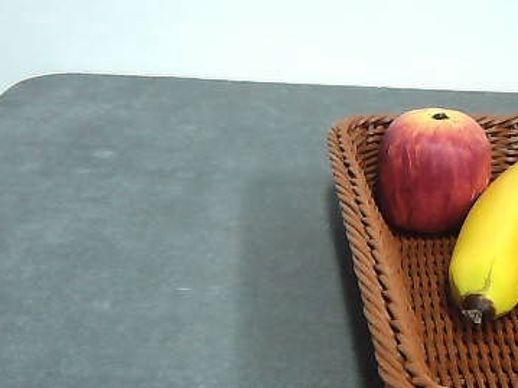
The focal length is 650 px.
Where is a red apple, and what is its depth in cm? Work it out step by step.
Position in the image: (433, 165)
Edges: (428, 233), (440, 108)
Size in the image = √((440 - 428)² + (233 - 108)²) = 126 px
Physical size ≈ 7.5 cm
Distance from the camera = focal length × physical size / size in the image = 650 × 7.5 / 126 = 38.7 cm
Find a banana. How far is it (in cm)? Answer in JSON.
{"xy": [508, 219], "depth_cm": 35.3}
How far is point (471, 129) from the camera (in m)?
0.39
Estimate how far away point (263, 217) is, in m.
0.45
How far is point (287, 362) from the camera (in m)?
0.32
